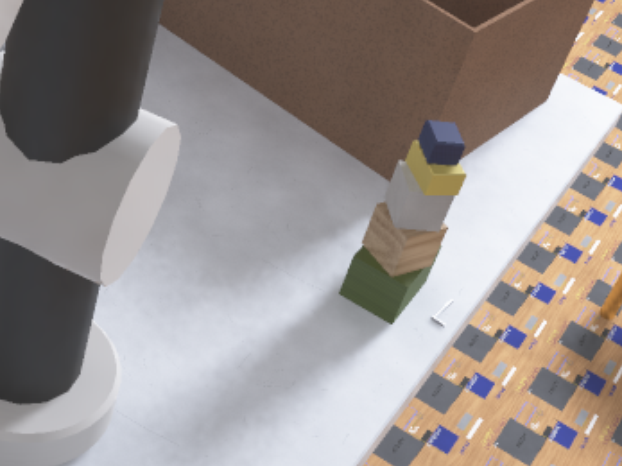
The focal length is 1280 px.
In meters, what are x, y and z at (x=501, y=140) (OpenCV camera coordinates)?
(0.181, -0.088, 1.236)

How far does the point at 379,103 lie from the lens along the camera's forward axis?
3.640 ft

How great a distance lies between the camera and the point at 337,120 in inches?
45.08

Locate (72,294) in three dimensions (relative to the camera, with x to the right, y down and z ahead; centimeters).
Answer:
(-13.9, 3.6, 74.4)

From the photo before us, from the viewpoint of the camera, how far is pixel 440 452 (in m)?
1.967

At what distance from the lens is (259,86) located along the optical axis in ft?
3.890

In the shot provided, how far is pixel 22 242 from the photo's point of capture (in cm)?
69.9

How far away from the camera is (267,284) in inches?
39.08

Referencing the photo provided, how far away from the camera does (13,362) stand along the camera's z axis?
770 mm

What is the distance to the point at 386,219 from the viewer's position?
0.965m
